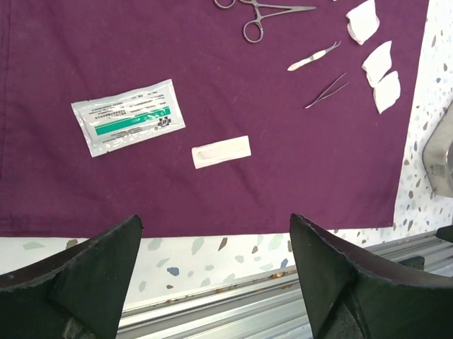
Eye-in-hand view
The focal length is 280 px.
From the fingertips, the distance to the labelled packet at [117, 121] comes to 15.2 cm.
The separation between the fingertips and the small white packet at [376, 65] measures 43.0 cm.
